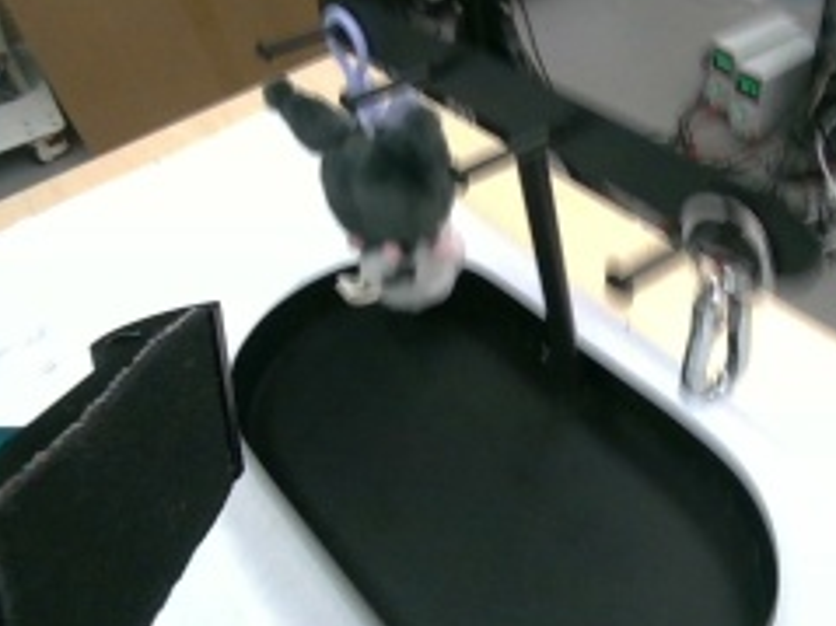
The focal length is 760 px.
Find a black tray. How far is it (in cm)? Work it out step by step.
Location: (543, 533)
Edge pixels: (375, 607), (636, 396)
Apparent size = sqrt((636 - 375)^2 + (607 - 396)^2) = 336 px
Real size ≈ 15.0 cm
Depth = focal length * real size / apparent size = 760 * 15.0 / 336 = 33.9 cm
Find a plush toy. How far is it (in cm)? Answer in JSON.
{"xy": [386, 162], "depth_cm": 33.8}
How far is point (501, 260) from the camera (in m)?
0.477
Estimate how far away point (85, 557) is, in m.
0.063
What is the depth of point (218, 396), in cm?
8.6
